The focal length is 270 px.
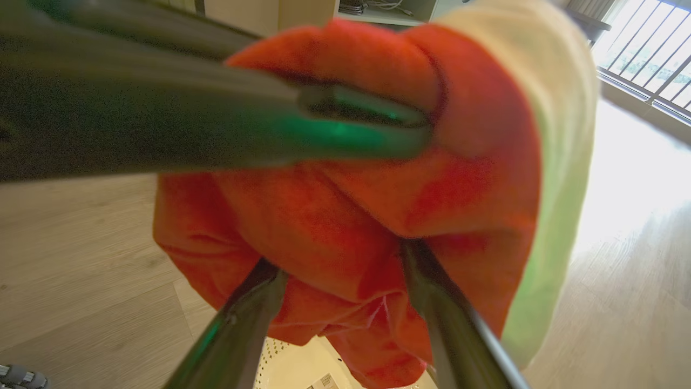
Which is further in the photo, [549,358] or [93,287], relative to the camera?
[549,358]

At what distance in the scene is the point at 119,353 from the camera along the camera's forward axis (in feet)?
1.430

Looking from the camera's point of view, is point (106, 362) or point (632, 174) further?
point (632, 174)

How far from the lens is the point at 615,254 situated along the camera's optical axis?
96.4 centimetres

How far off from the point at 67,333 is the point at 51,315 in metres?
0.052

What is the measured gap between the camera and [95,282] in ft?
1.643

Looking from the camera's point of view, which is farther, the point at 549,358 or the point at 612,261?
the point at 612,261

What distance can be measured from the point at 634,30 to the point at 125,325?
13.319 ft

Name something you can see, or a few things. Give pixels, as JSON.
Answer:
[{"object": "hanging red fabric", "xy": [350, 215]}]

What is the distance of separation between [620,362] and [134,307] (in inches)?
44.49

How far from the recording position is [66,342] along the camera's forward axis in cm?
42.9

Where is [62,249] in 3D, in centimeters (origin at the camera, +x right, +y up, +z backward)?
(-58.6, -11.6, -53.1)

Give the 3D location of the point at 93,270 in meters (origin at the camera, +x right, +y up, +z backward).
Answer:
(-0.502, -0.154, -0.516)

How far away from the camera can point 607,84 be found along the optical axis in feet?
8.327

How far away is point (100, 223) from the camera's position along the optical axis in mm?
595

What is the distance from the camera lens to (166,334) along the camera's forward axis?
1.547ft

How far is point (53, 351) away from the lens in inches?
16.38

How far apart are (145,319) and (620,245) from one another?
5.090ft
